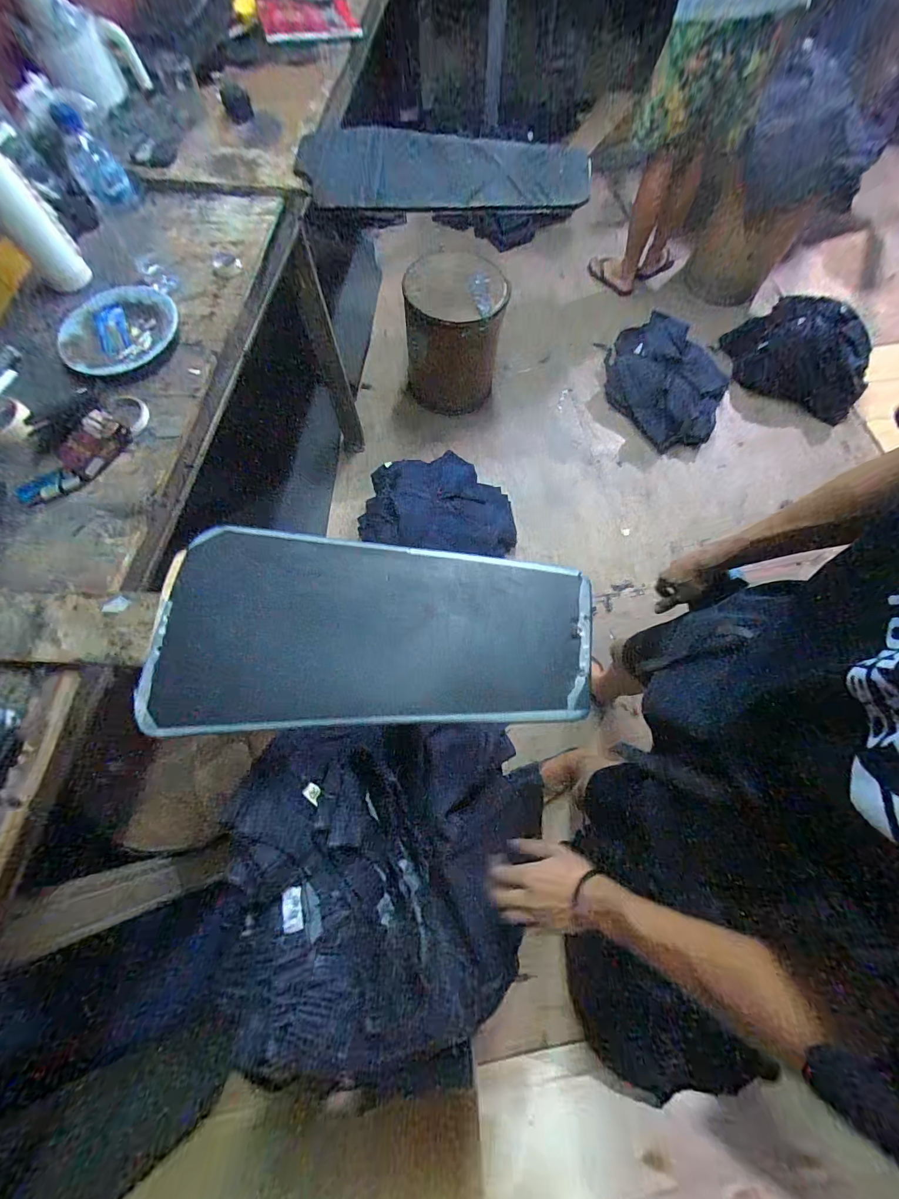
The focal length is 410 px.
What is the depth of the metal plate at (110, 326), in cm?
68.8
